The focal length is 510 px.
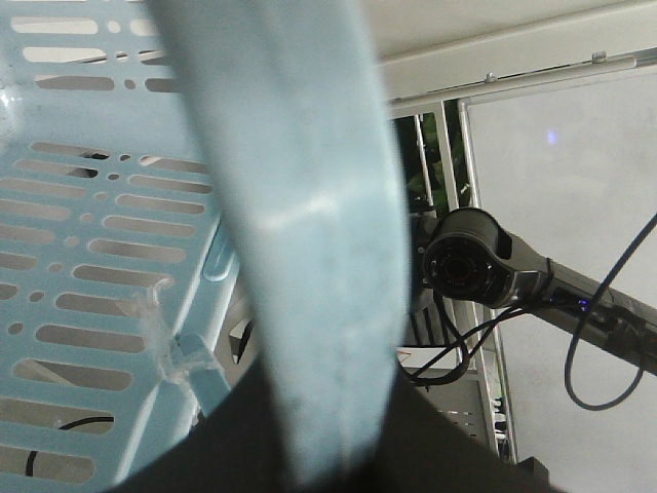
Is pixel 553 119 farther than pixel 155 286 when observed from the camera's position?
Yes

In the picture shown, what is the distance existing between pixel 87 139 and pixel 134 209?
7.3cm

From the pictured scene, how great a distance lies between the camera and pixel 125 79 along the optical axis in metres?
0.33

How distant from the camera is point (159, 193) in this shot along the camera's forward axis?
326 mm

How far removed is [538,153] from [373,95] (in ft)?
3.54

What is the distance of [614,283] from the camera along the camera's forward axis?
41.87 inches

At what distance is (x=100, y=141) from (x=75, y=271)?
116 millimetres

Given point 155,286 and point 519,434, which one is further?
point 519,434

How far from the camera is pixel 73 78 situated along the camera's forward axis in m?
0.33

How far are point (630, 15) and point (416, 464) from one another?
1.27 meters

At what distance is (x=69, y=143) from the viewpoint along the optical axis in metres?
0.35

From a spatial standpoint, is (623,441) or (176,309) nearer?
(176,309)

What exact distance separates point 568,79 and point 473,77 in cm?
29.9

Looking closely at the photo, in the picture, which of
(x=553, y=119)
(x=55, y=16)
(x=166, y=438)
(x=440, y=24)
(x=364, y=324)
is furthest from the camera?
(x=440, y=24)

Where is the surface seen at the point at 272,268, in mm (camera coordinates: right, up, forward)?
(-5, -5, 58)

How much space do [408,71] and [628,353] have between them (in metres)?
0.98

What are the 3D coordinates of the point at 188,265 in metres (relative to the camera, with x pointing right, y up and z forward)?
(-0.071, -0.023, 0.280)

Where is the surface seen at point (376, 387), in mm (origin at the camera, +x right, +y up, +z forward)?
(9, -25, 77)

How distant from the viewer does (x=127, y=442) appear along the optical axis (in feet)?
0.70

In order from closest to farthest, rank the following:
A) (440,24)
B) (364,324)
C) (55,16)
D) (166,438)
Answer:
(364,324), (166,438), (55,16), (440,24)

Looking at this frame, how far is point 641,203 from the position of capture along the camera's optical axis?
0.99 meters

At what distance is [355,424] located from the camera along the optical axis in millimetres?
72

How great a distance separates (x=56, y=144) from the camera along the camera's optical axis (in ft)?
1.14
